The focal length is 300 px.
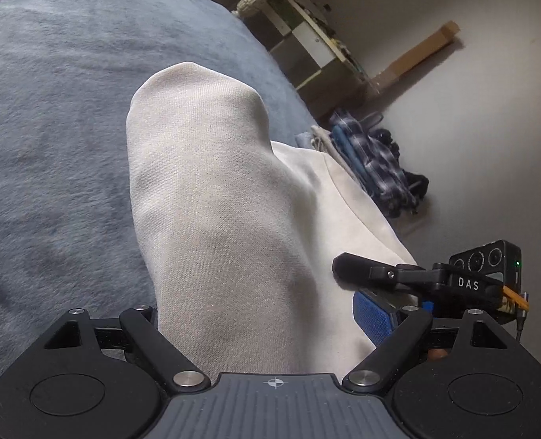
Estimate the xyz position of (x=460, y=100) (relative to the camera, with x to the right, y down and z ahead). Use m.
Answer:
(1.045, -0.667, 1.314)

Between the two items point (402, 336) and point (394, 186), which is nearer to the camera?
point (402, 336)

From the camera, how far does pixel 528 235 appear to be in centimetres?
128.4

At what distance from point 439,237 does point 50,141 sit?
5.965 feet

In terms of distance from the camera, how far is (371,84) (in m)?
1.467

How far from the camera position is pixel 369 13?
1.383 m

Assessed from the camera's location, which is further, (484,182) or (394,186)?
(484,182)

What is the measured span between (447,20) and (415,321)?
1875 millimetres

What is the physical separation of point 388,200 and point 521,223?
143.0 cm

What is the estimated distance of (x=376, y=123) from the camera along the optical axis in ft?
4.993

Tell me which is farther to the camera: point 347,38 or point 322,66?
point 347,38

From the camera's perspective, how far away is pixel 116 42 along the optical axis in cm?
35.7

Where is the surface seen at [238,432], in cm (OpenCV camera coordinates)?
(-0.6, 4.0, 4.6)

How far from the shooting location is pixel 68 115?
257mm

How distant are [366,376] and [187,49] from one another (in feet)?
2.003

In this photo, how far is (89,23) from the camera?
321 millimetres

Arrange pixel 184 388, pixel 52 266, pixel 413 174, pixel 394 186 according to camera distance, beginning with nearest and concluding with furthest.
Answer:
pixel 184 388
pixel 52 266
pixel 394 186
pixel 413 174

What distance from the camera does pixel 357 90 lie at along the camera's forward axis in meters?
1.509

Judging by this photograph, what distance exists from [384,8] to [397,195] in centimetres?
145.1

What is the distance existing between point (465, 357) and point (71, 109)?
37.4cm

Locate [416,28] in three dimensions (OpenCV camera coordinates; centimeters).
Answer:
(82.3, -109.8, 130.2)

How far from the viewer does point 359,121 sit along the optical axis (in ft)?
4.918

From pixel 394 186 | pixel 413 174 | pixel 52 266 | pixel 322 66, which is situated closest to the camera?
pixel 52 266
